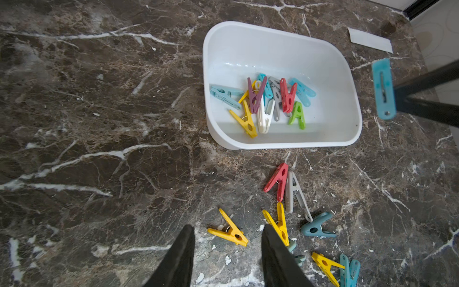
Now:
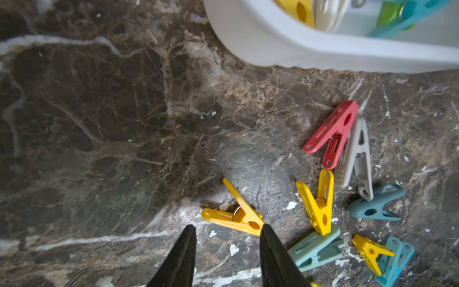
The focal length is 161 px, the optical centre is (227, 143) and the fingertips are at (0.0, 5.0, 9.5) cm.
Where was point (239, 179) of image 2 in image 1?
[228, 210]
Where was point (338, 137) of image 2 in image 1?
[281, 182]
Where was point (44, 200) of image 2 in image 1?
[126, 222]
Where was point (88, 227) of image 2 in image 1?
[144, 240]
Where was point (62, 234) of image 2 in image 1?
[131, 244]
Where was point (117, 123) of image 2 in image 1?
[167, 180]
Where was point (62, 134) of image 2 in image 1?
[141, 186]
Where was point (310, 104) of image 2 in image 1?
[263, 165]
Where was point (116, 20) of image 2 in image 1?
[171, 136]
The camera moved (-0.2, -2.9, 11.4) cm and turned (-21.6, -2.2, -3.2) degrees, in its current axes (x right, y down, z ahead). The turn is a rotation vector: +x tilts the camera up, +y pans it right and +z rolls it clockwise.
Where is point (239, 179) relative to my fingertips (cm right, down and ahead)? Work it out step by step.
Same point in image 1: (228, 210)
Lens distortion: small, but non-square pixels can throw off triangulation
Depth by eye: about 13.0 cm
Right of the camera: about 1.0 cm
Down from the camera: about 2.7 cm
From the fingertips = (right, down, depth) - fingertips = (1.0, 2.7, 13.0) - (0.0, 5.0, 9.5) = (1.0, -2.3, 3.5) cm
Between the fingers? no
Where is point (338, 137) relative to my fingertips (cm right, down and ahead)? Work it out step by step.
Same point in image 1: (281, 182)
Lens distortion: small
Corrected for the turn = (281, 182) rotated by (21.6, 2.2, 3.2) degrees = (286, 124)
Shift in x = 286 - 338 = -52 px
Pixels from centre = 286 - 227 = 59 px
Depth = (focal length * move right - pixels from centre * move ahead) / shift = (161 * (-0.2) - 59 * 11.4) / (-52) = (-32.2 - 672.6) / (-52) = -704.8 / (-52) = 13.6 cm
Right of the camera = (x - centre x) * depth / focal length = (338 - 227) * 13.6 / 161 = 9.4 cm
Down from the camera = (y - centre y) * depth / focal length = (137 - 143) * 13.6 / 161 = -0.5 cm
From the fingertips = (right, down, depth) - fingertips = (9.4, -0.5, 13.6) - (0.0, 5.0, 9.5) = (9.4, -5.5, 4.1) cm
Between the fingers? no
